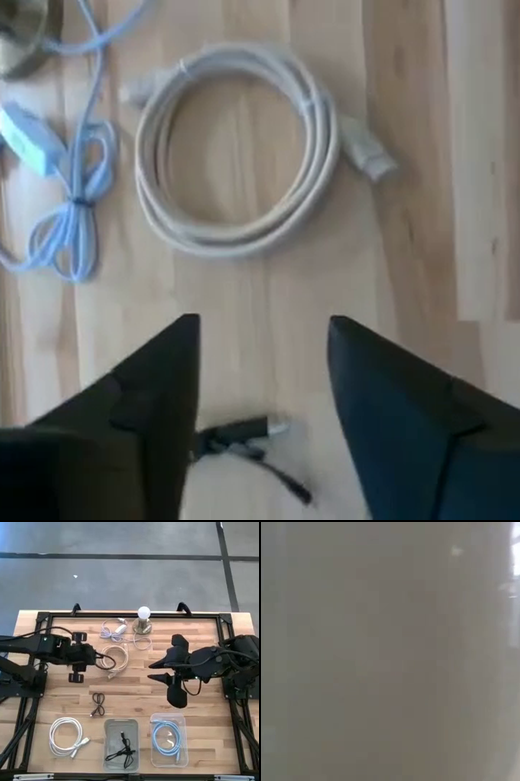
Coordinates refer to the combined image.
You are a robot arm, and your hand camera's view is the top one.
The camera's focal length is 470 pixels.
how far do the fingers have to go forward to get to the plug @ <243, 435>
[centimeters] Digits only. 15.2
